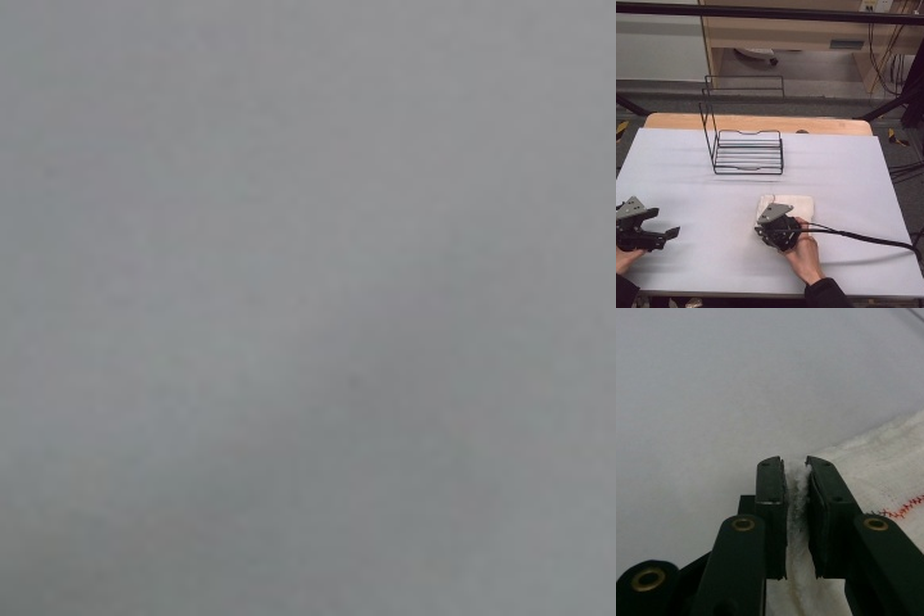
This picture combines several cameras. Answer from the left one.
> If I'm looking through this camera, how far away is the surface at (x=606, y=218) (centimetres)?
16.9 centimetres
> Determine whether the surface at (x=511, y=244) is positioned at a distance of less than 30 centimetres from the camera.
yes
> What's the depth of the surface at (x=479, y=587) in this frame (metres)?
0.141 metres
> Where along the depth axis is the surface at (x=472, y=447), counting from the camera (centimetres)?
14.9 centimetres
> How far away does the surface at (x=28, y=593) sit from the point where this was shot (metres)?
0.132 metres
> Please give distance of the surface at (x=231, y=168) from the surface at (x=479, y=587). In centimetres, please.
5.5 centimetres
